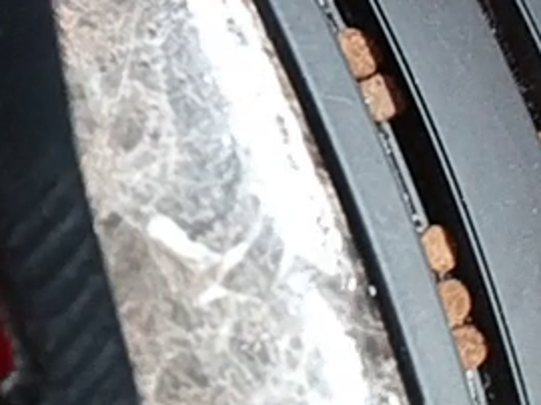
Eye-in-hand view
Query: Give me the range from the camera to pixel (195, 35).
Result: roughly 4 inches
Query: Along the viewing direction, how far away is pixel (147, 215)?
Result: roughly 4 inches
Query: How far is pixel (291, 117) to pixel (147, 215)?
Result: roughly 1 inch
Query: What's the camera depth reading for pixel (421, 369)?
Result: roughly 4 inches
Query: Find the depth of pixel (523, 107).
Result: roughly 5 inches
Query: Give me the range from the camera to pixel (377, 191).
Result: roughly 4 inches
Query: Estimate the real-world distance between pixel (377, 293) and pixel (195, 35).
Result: roughly 2 inches
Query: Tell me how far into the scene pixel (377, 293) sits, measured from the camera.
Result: roughly 4 inches
